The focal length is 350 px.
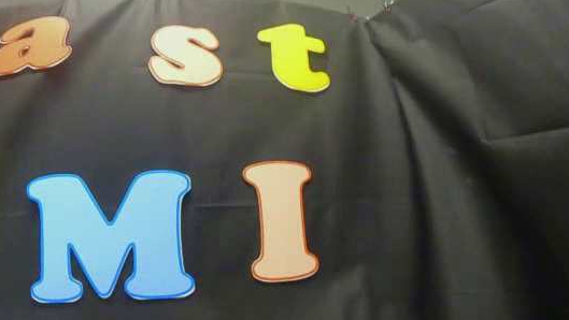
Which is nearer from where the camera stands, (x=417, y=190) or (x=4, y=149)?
(x=4, y=149)

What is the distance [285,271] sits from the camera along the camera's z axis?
717 mm

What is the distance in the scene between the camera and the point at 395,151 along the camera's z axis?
920 mm

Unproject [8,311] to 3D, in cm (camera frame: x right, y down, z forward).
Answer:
(-54.6, 31.9, 45.5)

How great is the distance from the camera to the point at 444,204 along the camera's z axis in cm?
78.9

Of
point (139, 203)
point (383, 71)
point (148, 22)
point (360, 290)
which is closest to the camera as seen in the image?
point (139, 203)

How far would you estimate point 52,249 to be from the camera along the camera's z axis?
550mm

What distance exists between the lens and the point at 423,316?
760 millimetres

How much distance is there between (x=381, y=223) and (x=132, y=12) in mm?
937

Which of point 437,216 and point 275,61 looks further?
point 275,61

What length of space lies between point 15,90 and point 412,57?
1.050 meters

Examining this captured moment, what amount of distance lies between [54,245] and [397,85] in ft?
3.382

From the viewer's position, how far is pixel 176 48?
84.4 cm

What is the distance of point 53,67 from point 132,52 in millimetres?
205

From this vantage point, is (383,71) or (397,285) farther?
(383,71)

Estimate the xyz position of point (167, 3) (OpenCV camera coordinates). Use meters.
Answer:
(-0.298, -0.570, 0.918)

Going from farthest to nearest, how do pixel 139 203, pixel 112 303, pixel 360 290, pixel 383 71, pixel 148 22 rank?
pixel 383 71, pixel 148 22, pixel 360 290, pixel 139 203, pixel 112 303

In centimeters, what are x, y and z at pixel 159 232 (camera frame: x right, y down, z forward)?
(-25.3, 16.4, 65.1)

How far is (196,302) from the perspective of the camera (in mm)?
621

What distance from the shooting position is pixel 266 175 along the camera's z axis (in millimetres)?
785

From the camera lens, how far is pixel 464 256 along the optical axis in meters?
0.703

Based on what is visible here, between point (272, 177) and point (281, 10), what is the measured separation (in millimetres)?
674

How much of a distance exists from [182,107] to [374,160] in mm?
500
